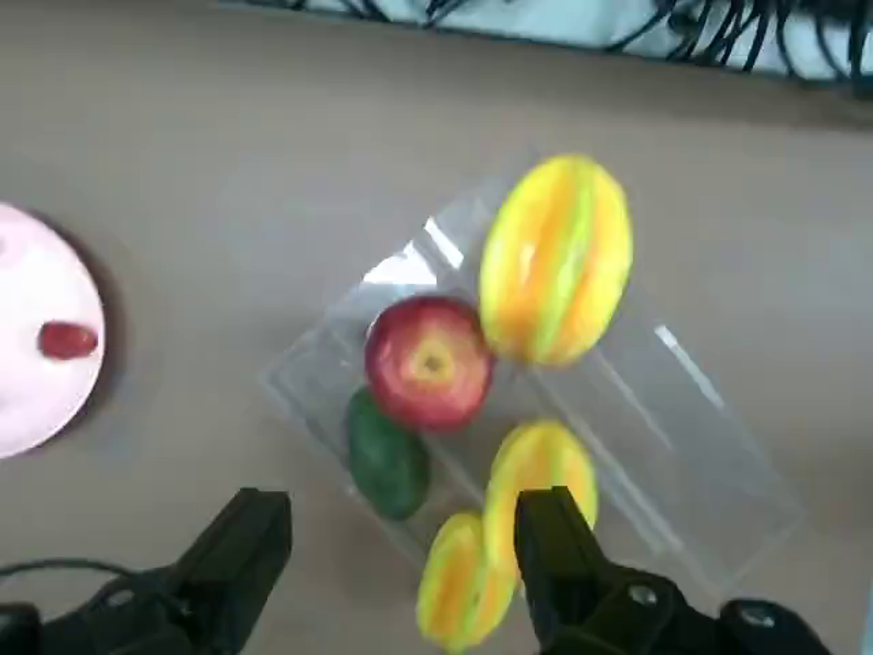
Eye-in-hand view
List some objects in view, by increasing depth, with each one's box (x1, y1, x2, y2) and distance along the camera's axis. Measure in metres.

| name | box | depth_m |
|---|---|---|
| red apple | [366, 296, 494, 430] | 0.287 |
| green avocado | [345, 389, 430, 521] | 0.368 |
| small red fruit | [38, 321, 98, 360] | 0.398 |
| pink plate | [0, 203, 105, 457] | 0.406 |
| clear plastic tray | [265, 166, 802, 595] | 0.475 |

